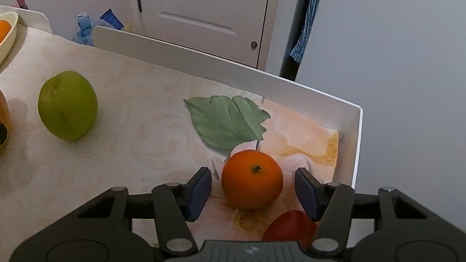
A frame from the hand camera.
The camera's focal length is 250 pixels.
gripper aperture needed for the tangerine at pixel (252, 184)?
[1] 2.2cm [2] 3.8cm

2

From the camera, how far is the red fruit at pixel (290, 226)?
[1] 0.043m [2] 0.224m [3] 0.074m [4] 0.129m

4

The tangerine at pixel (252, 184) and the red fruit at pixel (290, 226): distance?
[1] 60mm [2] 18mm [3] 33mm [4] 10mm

3

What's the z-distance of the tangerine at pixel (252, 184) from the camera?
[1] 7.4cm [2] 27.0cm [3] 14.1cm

3

